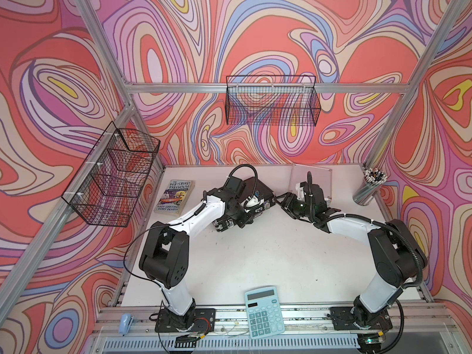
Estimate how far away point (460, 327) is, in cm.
72.1
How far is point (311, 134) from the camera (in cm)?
112.0
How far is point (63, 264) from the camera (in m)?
0.626
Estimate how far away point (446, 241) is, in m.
0.755
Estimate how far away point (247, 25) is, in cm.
77.1
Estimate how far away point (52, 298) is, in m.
0.594
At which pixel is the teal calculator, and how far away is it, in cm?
(263, 313), 74.2 cm
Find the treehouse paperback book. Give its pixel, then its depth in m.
(176, 196), 1.054 m
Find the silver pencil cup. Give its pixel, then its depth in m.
(373, 178), 0.926 m
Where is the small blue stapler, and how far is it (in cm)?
(126, 319), 72.0 cm
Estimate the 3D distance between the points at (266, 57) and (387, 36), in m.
0.443
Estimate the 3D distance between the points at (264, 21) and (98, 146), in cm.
72.8
